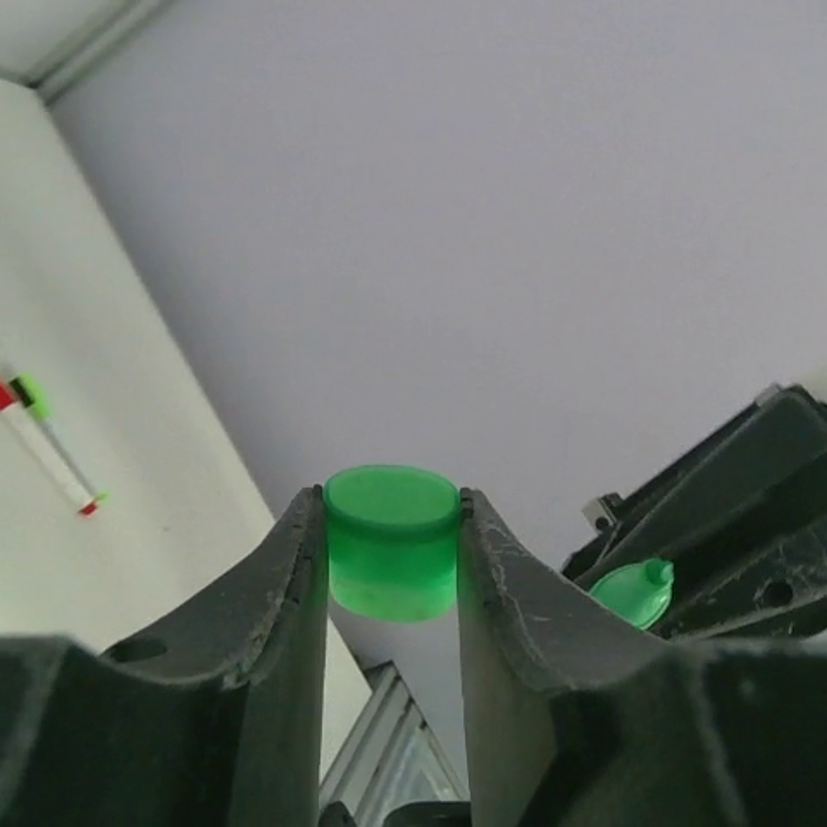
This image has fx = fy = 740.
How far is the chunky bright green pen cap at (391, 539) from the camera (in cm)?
13.8
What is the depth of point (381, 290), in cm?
74.8
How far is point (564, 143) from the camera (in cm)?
68.9
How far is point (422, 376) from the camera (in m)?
0.75
